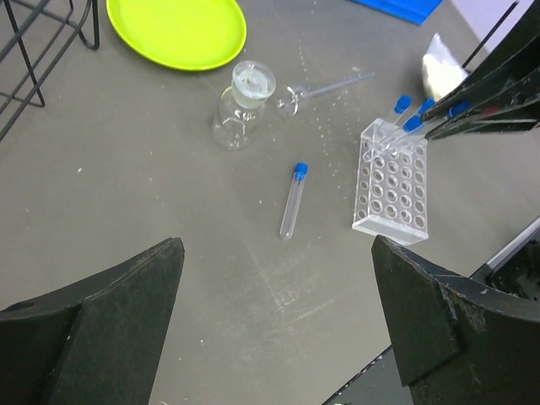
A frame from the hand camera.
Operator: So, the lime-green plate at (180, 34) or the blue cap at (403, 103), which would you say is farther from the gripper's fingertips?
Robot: The lime-green plate.
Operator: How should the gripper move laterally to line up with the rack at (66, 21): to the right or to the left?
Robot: Left.
